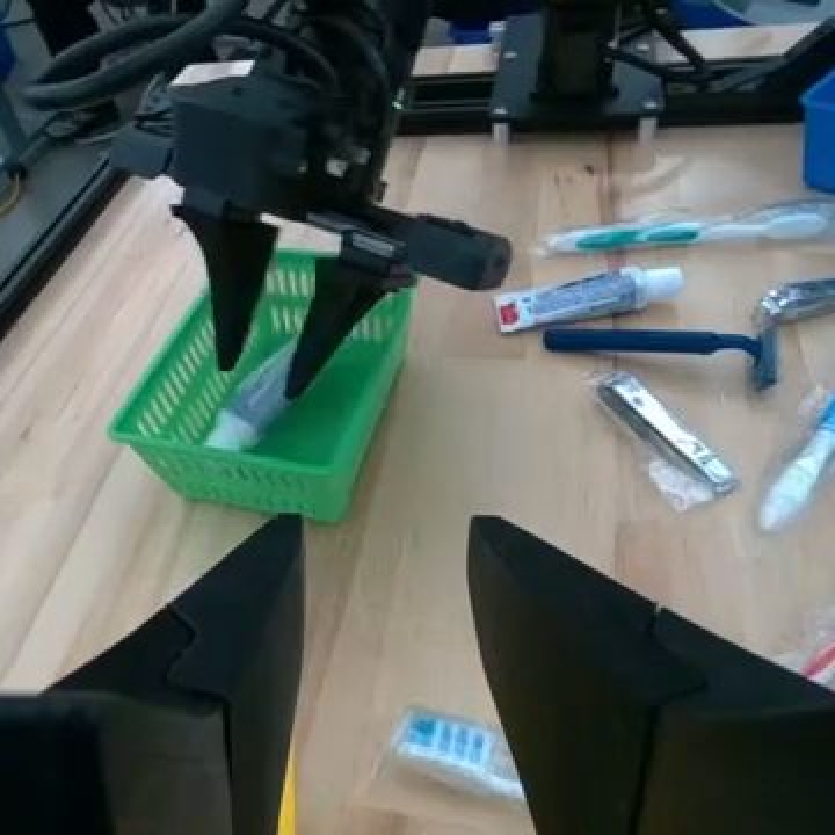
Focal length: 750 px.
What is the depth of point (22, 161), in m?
2.778
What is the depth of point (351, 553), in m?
0.344
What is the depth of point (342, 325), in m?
0.331
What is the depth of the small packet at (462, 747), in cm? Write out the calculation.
Real size ~ 2.3 cm
Edges: (452, 786), (470, 722)
Size in pixels = sqrt((470 - 452)**2 + (786 - 722)**2) = 66 px
Depth = focal length * real size / size in pixels = 750 * 2.3 / 66 = 26.1 cm
